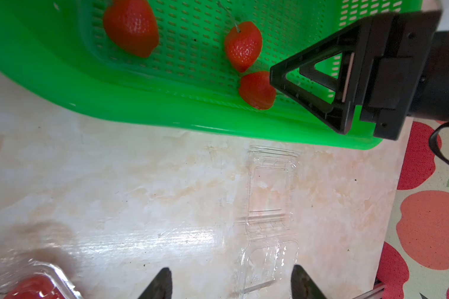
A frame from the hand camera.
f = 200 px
I'd like the distance from the camera to the strawberry near x=130, y=23.
14.7 centimeters
In the wrist-mounted camera's picture, how far above or below the tool's aim does the strawberry near x=130, y=23 appear?
up: 10.9 centimeters
Relative to where the hand is now, is the strawberry near x=130, y=23 left or right?
left
